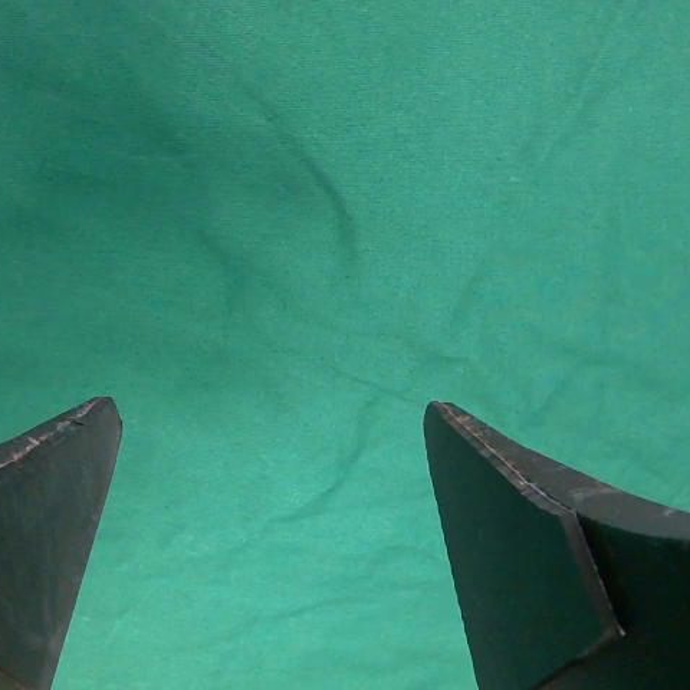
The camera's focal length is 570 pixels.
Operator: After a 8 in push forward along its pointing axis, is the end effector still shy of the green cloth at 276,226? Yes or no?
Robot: no
